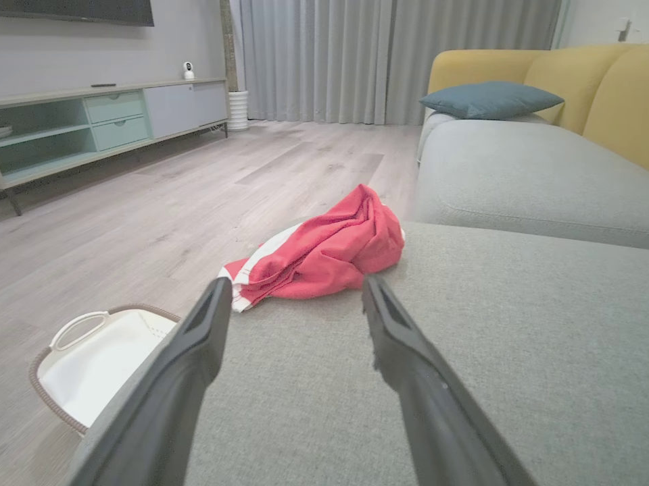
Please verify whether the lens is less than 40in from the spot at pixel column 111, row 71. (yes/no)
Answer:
no
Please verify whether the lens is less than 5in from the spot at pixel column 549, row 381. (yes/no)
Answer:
no
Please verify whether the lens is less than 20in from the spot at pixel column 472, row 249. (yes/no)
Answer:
yes
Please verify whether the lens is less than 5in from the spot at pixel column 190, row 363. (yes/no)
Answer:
yes
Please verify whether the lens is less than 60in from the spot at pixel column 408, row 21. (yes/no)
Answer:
no
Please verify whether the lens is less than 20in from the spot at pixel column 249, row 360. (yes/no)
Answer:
yes
